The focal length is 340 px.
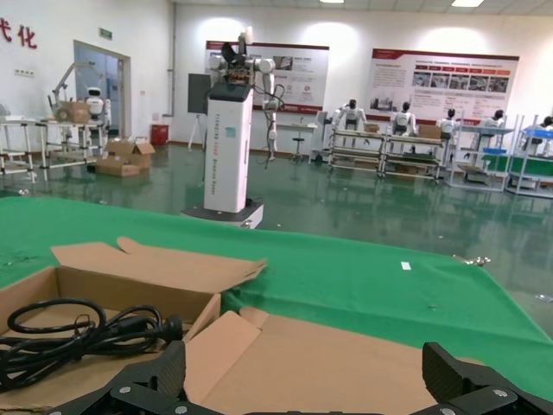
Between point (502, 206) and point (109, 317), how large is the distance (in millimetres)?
5233

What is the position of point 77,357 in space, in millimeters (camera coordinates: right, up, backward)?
(-222, -163, -369)

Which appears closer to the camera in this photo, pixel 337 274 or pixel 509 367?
pixel 509 367

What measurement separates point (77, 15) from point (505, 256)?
251.36 inches

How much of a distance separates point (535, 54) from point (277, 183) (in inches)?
188.84

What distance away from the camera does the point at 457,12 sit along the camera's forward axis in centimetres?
557.7

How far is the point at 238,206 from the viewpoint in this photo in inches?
104.68

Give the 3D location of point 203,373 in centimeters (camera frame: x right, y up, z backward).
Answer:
(-7.3, -16.1, -32.9)

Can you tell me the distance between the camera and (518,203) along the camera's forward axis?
4.709 m

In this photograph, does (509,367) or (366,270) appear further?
(366,270)

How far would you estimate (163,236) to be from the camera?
29.77 inches

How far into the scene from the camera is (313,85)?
20.498ft

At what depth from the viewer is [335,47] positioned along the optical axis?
6.075 metres

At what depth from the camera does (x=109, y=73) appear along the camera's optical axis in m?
5.886

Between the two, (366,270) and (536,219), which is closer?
(366,270)

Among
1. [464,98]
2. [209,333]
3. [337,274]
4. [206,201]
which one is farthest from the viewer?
[464,98]

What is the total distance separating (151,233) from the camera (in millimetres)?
761

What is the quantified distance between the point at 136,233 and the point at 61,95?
5418mm

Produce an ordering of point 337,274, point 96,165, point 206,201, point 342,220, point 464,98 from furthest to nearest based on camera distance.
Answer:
point 464,98
point 96,165
point 342,220
point 206,201
point 337,274

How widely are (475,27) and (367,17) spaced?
5.858ft

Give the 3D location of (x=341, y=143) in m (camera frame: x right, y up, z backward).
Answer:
(1.109, 1.147, -5.929)

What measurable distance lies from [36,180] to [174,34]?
13.611ft

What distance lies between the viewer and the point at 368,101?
619.6 cm
